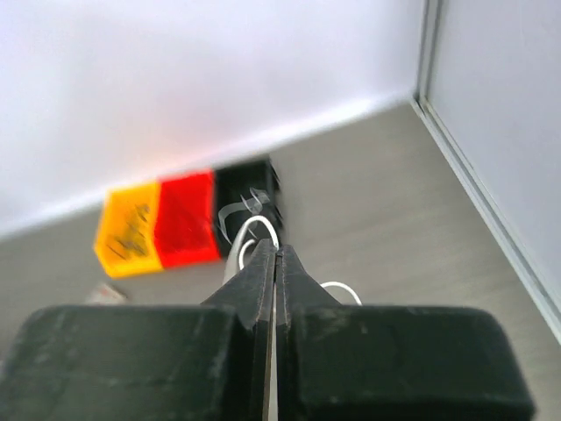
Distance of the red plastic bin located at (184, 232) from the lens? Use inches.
28.7 in
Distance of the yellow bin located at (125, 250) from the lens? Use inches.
28.6 in
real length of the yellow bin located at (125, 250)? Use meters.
0.181 m
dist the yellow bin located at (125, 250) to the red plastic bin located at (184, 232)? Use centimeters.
13.1 cm
